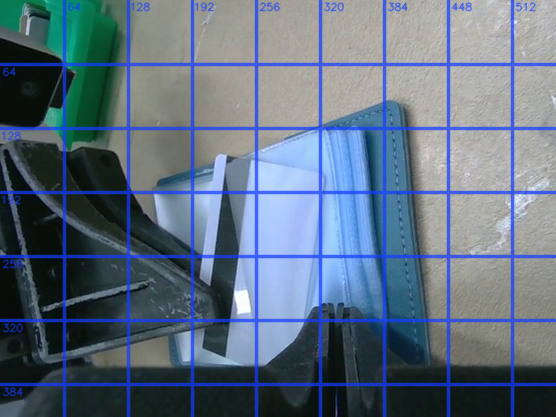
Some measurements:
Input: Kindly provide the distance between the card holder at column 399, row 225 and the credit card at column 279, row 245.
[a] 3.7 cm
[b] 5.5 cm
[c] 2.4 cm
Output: b
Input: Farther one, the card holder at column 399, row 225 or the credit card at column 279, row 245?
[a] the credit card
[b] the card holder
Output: a
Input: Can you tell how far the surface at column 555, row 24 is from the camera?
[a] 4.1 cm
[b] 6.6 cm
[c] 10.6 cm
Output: c
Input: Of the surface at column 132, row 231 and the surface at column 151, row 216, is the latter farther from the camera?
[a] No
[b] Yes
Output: b
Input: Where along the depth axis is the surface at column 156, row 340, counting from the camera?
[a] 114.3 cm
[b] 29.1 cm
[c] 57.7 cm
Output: b
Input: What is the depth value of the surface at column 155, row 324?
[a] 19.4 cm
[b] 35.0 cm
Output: a
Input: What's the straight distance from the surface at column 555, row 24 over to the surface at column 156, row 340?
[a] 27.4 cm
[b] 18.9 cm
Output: a
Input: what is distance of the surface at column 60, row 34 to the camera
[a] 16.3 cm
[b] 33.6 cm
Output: b
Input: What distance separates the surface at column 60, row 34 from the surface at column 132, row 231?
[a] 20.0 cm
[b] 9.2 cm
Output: a
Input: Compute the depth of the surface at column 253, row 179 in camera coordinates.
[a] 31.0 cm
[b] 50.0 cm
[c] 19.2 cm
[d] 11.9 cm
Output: c
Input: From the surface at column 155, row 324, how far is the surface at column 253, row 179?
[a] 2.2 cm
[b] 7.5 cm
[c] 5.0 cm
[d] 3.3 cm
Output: b
